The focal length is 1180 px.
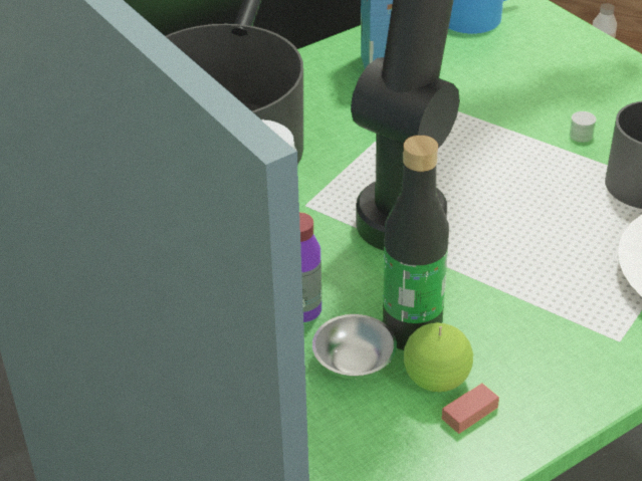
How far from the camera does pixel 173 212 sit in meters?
0.777

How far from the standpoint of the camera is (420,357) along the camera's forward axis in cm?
109.1

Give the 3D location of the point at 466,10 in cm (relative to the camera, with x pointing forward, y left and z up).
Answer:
(159.0, -19.7, 31.1)

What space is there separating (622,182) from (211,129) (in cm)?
76.3

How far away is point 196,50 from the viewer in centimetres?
143.5

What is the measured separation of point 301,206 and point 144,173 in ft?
1.810

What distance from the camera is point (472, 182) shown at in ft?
4.478

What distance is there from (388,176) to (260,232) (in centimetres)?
57.9

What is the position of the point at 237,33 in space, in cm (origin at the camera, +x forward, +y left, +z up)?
(142.4, 10.1, 25.2)

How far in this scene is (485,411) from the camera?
1.096m

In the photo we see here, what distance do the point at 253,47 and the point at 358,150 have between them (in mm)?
180

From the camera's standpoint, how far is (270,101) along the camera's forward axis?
4.820 feet

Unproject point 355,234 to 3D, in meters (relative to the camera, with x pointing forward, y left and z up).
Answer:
(1.300, -0.038, 0.007)

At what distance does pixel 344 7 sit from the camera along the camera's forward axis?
1743 millimetres

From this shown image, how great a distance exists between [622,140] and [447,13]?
0.928ft

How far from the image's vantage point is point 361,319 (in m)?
1.169

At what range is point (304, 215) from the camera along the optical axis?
1144 mm
